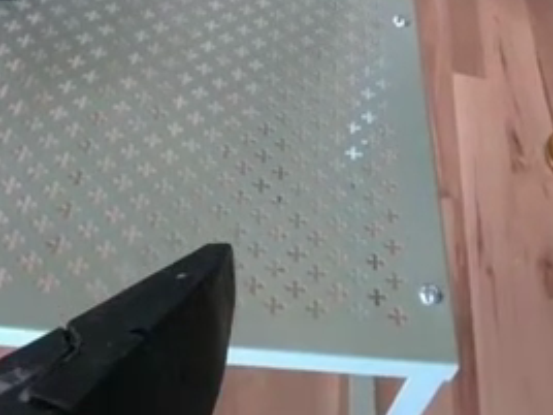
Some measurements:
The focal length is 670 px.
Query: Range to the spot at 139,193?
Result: About 10.8 in.
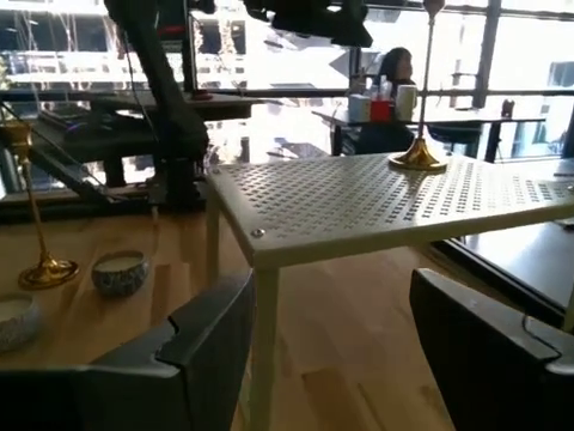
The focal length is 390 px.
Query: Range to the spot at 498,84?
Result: About 143.2 in.
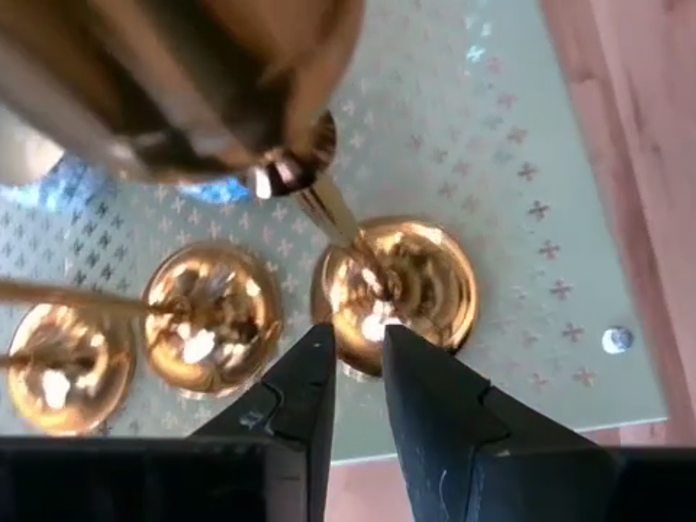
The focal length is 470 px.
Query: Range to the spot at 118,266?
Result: About 8.1 in.
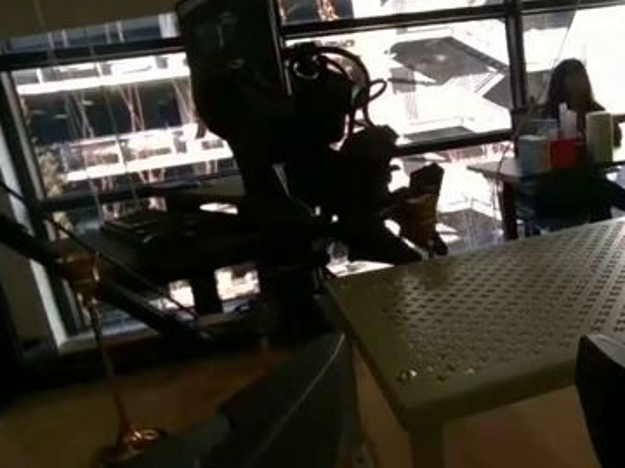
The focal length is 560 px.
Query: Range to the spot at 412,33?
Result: About 128.1 in.
